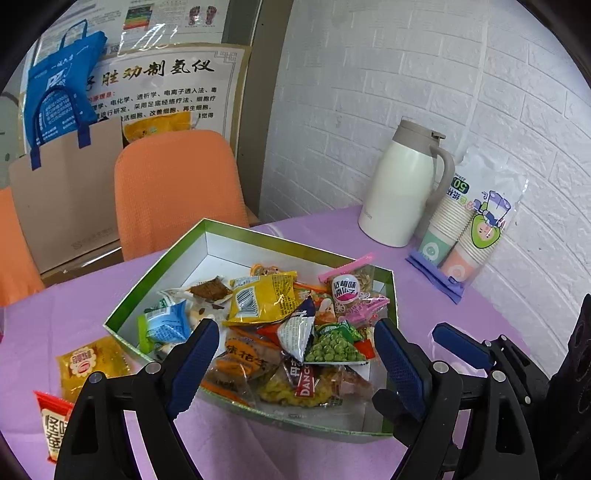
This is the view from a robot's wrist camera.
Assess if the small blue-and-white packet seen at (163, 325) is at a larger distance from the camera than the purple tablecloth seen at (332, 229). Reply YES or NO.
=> NO.
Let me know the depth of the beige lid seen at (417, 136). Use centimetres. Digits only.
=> 32.1
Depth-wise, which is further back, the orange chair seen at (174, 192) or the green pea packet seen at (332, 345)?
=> orange chair
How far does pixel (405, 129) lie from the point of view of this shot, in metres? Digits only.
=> 0.334
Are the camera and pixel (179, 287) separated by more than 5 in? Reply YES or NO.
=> YES.
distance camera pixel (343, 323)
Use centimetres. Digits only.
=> 21.2
